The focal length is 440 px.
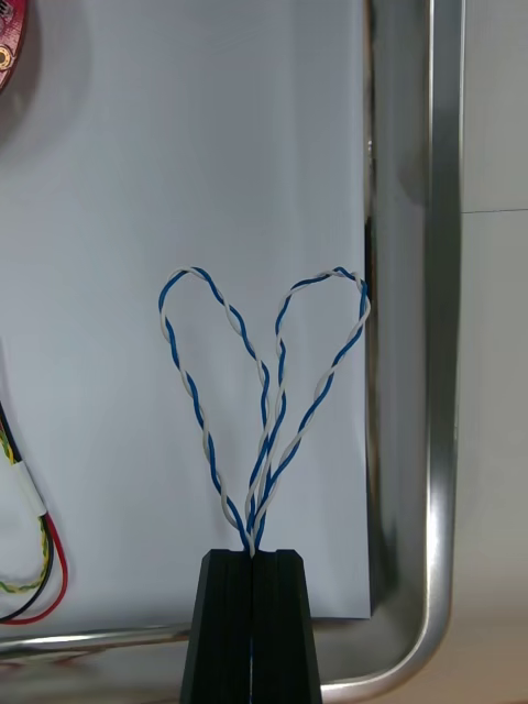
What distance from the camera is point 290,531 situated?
0.18 m

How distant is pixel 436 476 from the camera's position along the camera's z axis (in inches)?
6.04

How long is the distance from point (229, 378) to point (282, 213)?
0.07m

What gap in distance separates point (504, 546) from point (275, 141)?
20.2 cm

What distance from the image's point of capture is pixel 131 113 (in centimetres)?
15.3

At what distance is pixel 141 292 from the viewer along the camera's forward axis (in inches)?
6.48

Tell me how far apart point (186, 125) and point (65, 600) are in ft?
0.65

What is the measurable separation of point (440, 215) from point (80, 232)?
0.12 m

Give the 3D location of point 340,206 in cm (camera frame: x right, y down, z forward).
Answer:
(3.2, -5.5, 16.4)

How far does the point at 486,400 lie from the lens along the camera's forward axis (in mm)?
185

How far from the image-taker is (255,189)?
16.1 cm

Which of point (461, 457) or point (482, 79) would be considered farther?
point (461, 457)

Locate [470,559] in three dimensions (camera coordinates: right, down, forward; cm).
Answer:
(10.0, 9.6, 19.9)

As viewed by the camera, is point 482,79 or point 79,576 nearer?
point 482,79

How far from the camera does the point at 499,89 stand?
0.532 ft

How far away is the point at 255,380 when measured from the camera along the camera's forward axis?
17.3cm

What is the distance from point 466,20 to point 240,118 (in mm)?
91

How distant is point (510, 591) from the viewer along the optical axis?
0.665 feet

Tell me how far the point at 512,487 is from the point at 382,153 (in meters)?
0.15

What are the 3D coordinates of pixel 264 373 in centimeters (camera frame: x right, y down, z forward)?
(0.4, 0.9, 17.3)
